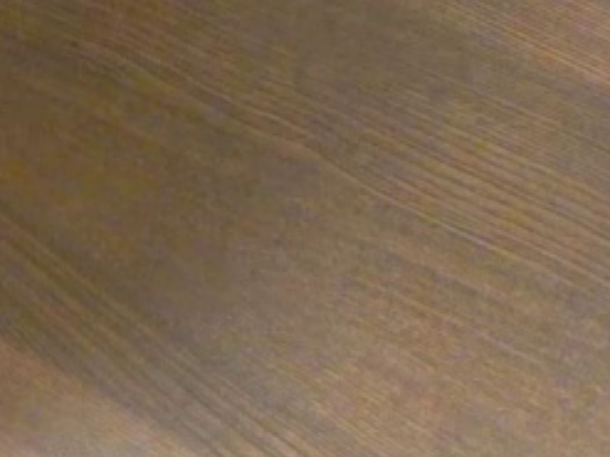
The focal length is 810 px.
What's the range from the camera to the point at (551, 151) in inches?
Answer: About 17.3 in.
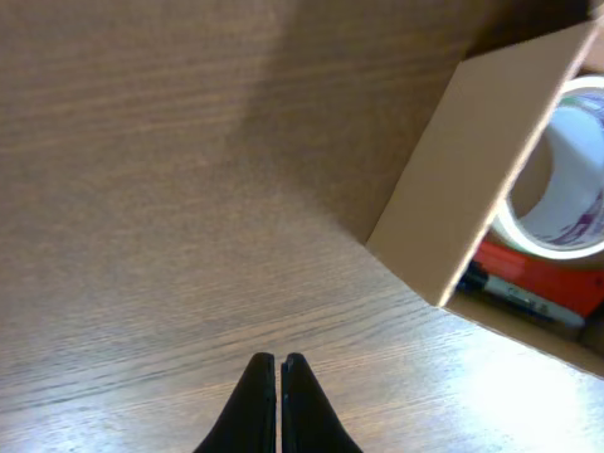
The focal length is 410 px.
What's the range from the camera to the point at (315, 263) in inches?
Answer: About 11.0 in.
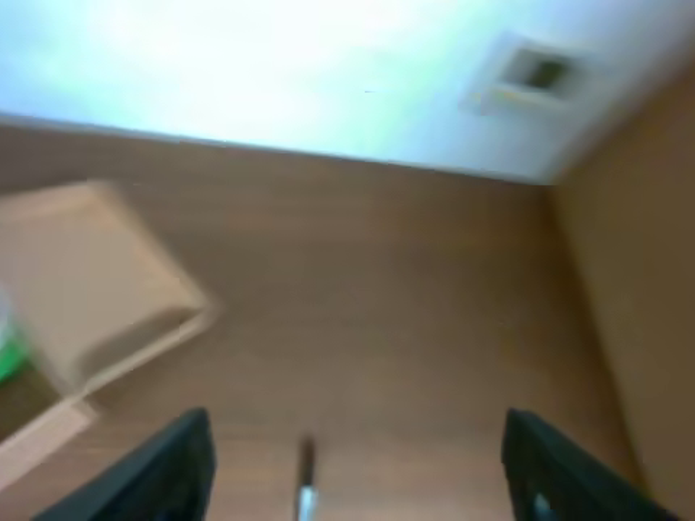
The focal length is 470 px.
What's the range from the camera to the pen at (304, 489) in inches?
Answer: About 19.3 in.
